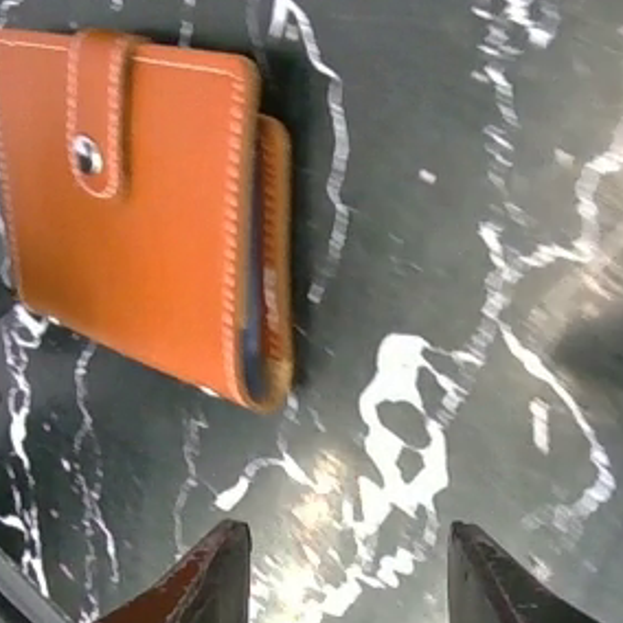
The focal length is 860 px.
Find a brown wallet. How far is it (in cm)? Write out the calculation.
Location: (141, 161)
Opposite edges: (136, 37), (142, 362)
Size in pixels = sqrt((142 - 136)^2 + (362 - 37)^2) = 325 px
Real size: about 7.9 cm
Depth = focal length * real size / size in pixels = 860 * 7.9 / 325 = 20.9 cm
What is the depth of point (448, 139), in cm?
16.5
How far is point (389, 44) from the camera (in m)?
0.166
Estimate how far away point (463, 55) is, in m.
0.157
